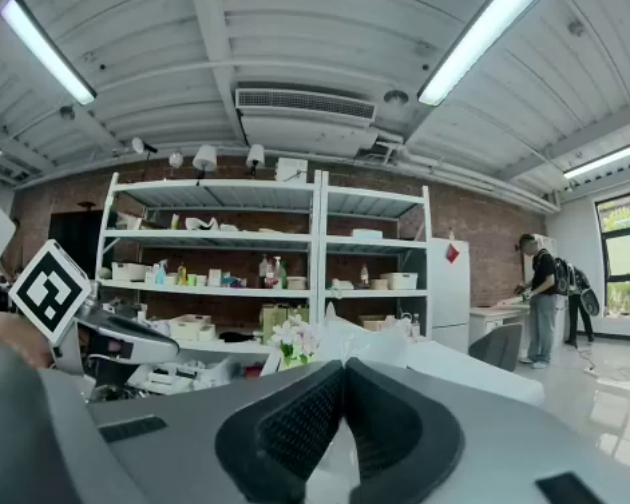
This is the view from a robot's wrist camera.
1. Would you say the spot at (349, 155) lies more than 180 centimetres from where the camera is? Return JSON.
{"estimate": true}
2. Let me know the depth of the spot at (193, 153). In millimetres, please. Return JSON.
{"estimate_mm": 2230}
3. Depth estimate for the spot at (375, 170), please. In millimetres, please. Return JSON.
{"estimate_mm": 2385}
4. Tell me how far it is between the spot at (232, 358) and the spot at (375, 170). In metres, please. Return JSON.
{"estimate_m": 2.563}
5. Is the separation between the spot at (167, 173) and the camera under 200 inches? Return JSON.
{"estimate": true}
